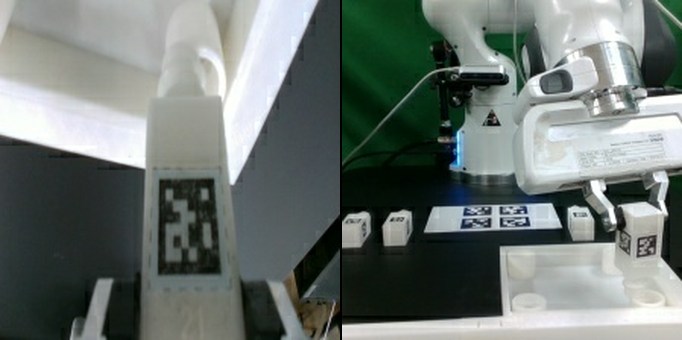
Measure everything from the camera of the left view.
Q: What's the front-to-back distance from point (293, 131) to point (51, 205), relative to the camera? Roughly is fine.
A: Point (51, 205) is more remote from the camera than point (293, 131) by 0.03 meters.
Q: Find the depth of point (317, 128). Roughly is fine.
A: The estimated depth of point (317, 128) from the camera is 0.19 meters.
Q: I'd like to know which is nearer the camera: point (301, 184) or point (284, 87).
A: Checking point (301, 184) against point (284, 87), the one with less depth is point (284, 87).
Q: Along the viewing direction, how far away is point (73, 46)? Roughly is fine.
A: The distance from the camera to point (73, 46) is 0.15 meters.
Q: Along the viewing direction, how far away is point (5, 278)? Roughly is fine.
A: Judging by eye, point (5, 278) is 0.29 meters from the camera.
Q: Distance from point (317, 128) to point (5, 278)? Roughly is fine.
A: A string stretched from point (5, 278) to point (317, 128) would measure 0.35 meters.
